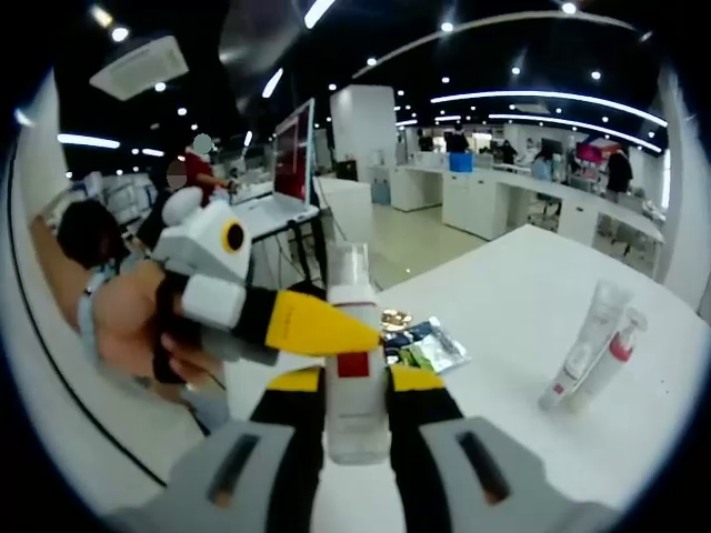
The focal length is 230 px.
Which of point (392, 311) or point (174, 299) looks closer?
point (174, 299)

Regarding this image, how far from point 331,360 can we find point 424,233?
286.9cm

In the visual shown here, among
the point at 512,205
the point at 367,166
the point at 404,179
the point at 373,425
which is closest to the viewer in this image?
the point at 373,425

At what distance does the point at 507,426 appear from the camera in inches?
7.73

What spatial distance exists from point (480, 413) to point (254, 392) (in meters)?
0.33

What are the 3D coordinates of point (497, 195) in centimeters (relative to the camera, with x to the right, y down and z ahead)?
(154.6, -74.8, 215.5)

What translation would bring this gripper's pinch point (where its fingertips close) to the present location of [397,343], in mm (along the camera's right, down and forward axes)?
(56, 78, 242)

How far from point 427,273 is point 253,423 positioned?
54.2cm

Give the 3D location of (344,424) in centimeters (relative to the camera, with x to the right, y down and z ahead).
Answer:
(-0.6, 7.6, 9.1)

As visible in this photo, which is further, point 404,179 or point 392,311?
point 404,179

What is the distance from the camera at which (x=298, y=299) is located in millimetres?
102

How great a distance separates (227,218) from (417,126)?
6191 millimetres

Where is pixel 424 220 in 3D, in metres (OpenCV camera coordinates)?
(0.989, -0.631, 3.246)

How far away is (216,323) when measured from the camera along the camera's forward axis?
95 millimetres

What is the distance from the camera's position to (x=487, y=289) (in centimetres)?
46.8

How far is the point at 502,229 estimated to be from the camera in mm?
2449

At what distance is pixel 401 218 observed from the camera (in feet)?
11.28

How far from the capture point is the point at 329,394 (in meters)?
0.10

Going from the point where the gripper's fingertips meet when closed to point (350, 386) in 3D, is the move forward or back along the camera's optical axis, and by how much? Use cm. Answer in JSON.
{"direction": "back", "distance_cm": 3.2}

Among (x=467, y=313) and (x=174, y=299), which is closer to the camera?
(x=174, y=299)

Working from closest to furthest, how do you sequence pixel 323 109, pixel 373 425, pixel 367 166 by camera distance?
pixel 373 425 < pixel 367 166 < pixel 323 109

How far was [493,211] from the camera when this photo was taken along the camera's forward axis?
2.23 metres

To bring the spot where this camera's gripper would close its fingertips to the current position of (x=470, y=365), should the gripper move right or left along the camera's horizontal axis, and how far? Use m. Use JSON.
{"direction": "right", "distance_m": 0.164}

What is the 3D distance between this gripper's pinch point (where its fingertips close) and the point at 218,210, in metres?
0.16

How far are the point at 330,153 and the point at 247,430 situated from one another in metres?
5.49

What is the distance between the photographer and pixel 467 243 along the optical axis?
245.2 centimetres

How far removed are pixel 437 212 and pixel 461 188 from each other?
1.04m
